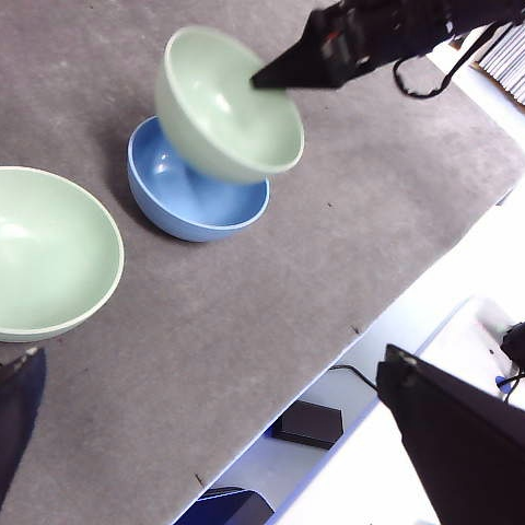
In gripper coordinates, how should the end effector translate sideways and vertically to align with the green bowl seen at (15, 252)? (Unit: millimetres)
Left by 155 millimetres; down by 56 millimetres
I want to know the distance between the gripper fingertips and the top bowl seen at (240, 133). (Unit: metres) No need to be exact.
0.38 metres
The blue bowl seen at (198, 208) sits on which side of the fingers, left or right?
Left
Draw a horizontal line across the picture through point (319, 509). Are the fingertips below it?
No
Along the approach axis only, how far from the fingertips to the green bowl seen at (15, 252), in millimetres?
253 millimetres
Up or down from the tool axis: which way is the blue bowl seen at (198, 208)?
Down
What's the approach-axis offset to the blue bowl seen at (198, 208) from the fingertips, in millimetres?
371 millimetres
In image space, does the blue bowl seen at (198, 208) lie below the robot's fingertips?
No
